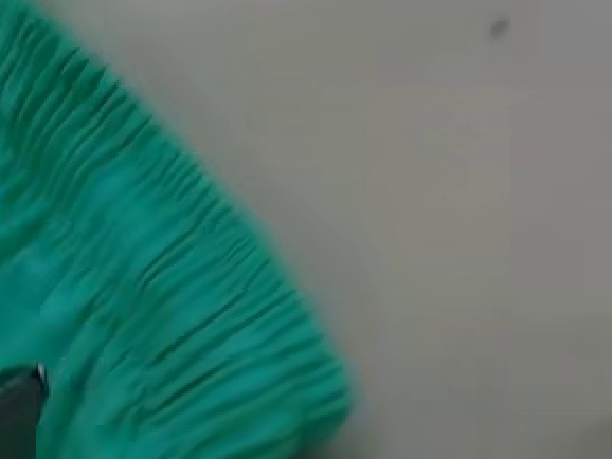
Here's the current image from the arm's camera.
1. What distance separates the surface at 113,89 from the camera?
About 0.13 m.
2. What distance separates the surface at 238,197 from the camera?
About 0.14 m.
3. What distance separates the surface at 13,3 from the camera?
About 0.14 m.
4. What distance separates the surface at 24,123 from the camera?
About 0.13 m.
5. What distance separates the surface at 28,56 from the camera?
About 0.14 m.
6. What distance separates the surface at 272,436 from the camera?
About 0.10 m.
